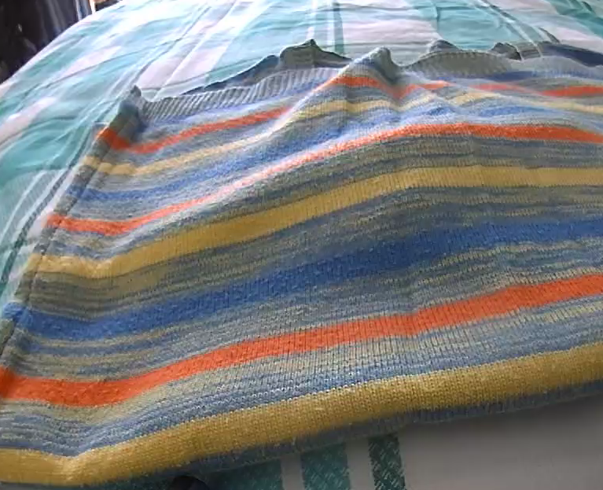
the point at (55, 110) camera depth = 40 centimeters
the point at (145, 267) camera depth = 17 centimeters
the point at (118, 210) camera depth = 21 centimeters
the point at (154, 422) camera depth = 12 centimeters
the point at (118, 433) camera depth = 12 centimeters
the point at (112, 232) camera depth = 20 centimeters
